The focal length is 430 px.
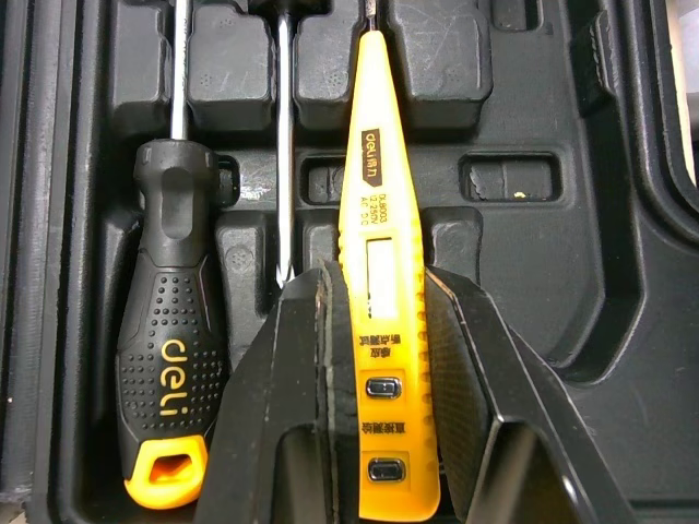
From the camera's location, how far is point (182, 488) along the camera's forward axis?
3.70 inches

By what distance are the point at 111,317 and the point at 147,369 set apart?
0.018m

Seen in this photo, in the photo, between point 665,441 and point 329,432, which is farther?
point 665,441

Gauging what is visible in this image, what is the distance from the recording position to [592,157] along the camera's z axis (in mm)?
117

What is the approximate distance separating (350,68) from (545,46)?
0.201ft

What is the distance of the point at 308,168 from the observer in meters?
0.122

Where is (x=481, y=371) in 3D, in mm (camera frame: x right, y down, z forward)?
(19, 16, 62)

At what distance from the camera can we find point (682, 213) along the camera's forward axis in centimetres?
10.1

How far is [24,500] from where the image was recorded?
8.9 centimetres

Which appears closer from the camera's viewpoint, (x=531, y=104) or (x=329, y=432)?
(x=329, y=432)

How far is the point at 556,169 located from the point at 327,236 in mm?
69

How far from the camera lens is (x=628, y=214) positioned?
0.348 ft

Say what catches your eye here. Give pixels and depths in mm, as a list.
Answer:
- black screwdriver (164, 360): 95 mm
- yellow tester pen (369, 198): 98 mm

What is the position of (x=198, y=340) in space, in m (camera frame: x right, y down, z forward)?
(-0.035, 0.018, 0.099)

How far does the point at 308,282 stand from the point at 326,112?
4.7 cm

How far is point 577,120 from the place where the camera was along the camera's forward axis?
11.9 centimetres

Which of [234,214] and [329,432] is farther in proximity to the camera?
[234,214]

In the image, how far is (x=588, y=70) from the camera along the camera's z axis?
11.5 centimetres
